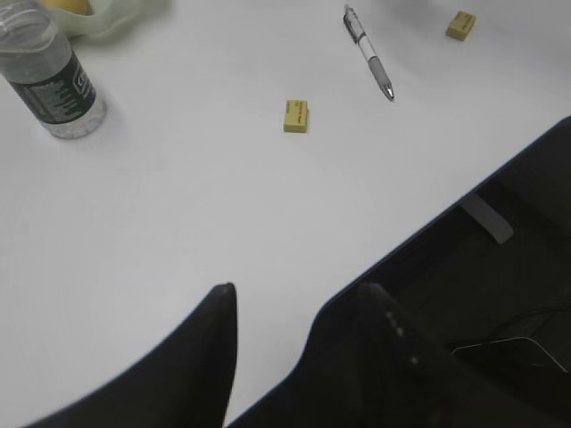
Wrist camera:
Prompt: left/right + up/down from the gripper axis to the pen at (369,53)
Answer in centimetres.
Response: Right: 9 centimetres, then up: 5 centimetres

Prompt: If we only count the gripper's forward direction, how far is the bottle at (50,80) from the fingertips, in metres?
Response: About 0.27 metres

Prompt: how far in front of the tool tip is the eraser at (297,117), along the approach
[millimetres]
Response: About 316 millimetres

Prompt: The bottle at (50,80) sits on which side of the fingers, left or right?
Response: Left

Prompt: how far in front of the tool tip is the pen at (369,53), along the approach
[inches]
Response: About 16 inches

